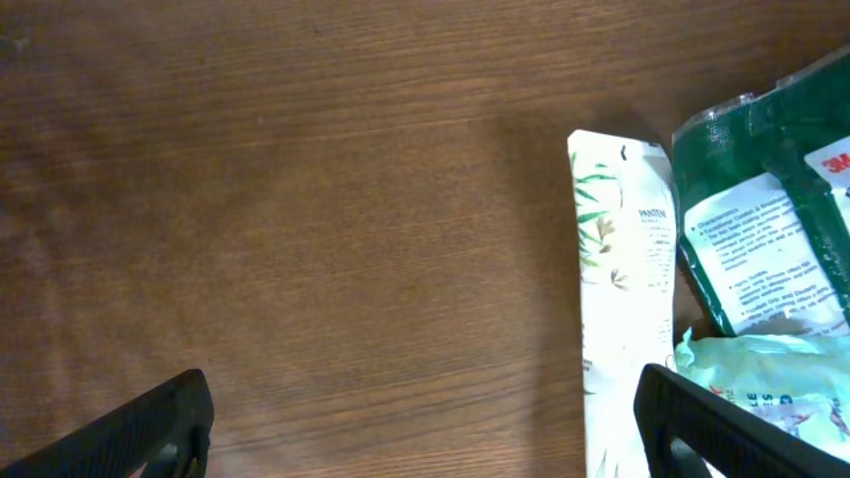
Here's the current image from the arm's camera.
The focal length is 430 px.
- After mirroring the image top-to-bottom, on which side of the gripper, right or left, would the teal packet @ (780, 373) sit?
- Right.
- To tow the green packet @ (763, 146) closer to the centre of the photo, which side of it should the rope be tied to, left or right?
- Left.
